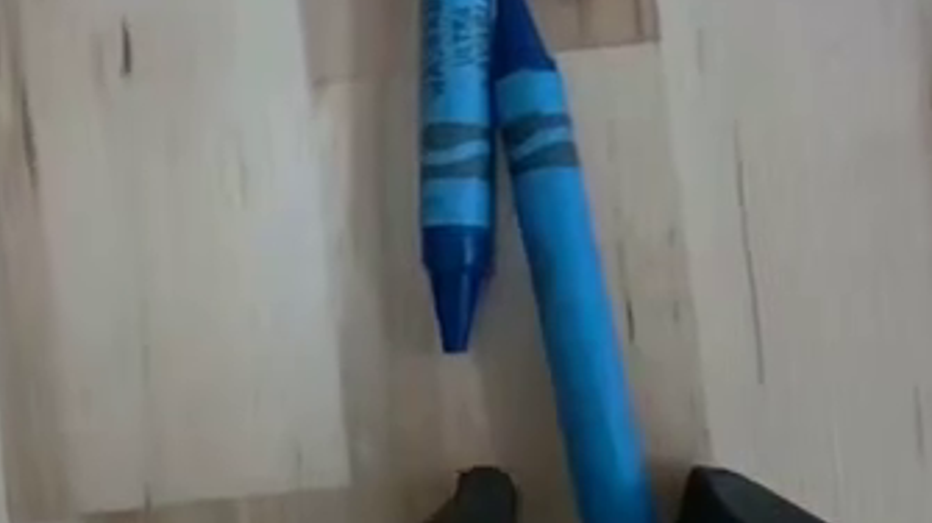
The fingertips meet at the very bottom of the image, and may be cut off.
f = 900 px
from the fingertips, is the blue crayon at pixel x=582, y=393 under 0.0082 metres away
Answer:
No.
